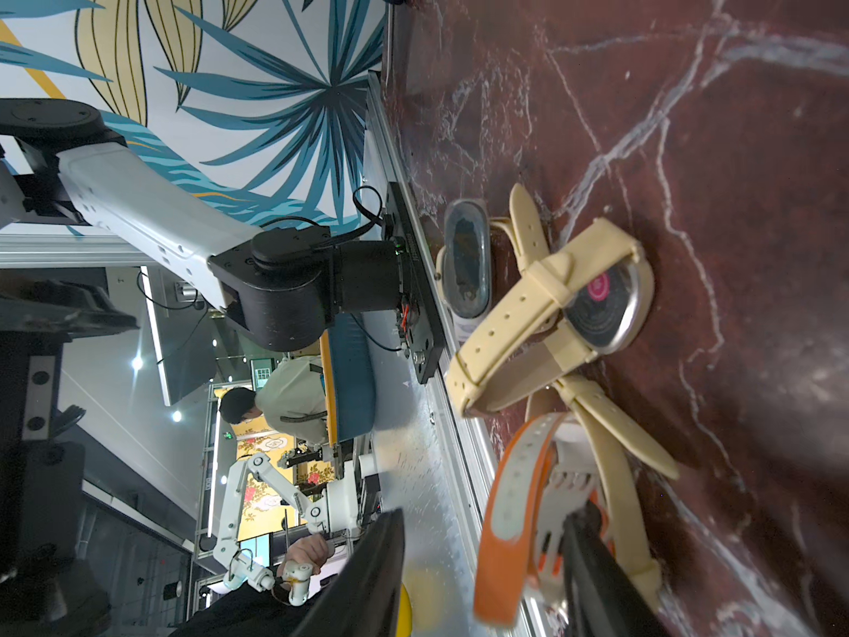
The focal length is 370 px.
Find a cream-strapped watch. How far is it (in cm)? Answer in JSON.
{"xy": [600, 291], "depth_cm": 11.8}
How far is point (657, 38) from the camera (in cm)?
10.1
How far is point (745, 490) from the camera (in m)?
0.089
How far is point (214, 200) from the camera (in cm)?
57.1
